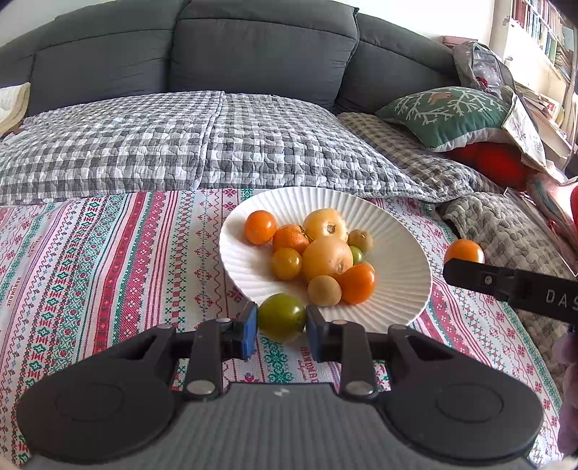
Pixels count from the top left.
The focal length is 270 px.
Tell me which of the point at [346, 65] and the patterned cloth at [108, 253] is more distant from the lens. the point at [346, 65]
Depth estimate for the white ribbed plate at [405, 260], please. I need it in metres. around 0.269 metres
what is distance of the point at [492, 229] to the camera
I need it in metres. around 0.336 metres
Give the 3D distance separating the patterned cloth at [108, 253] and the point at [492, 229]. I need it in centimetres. around 54.2 centimetres
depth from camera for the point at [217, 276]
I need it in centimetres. around 25.5 centimetres
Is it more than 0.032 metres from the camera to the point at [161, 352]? yes
